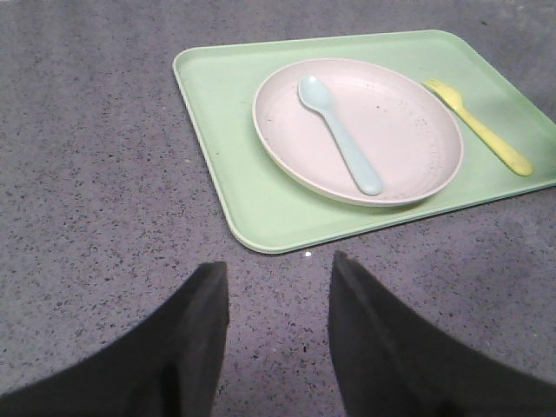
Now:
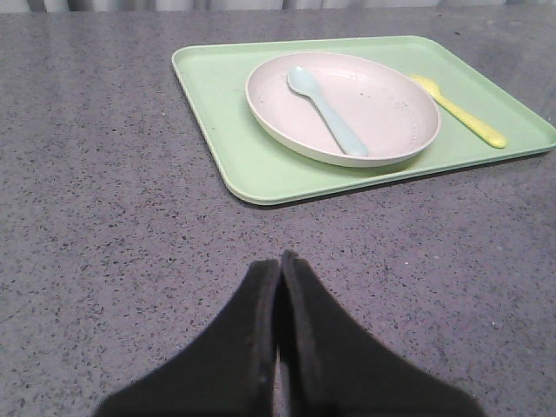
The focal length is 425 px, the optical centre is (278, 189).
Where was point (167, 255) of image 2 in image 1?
hidden
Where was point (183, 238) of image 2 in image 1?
hidden
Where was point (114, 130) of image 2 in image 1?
[110, 156]
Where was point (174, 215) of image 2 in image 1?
[174, 265]
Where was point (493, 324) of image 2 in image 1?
hidden
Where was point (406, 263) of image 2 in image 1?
hidden
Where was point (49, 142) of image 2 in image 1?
[41, 173]
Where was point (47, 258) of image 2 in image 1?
[40, 321]
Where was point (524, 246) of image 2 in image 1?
[543, 300]
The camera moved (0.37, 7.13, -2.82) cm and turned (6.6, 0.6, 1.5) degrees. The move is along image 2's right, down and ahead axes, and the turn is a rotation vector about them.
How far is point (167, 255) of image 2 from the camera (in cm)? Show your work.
Match in image 1: hidden, so can't triangulate
Depth ≈ 29.9 cm
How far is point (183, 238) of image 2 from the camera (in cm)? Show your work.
Match in image 1: hidden, so can't triangulate
Depth ≈ 31.2 cm
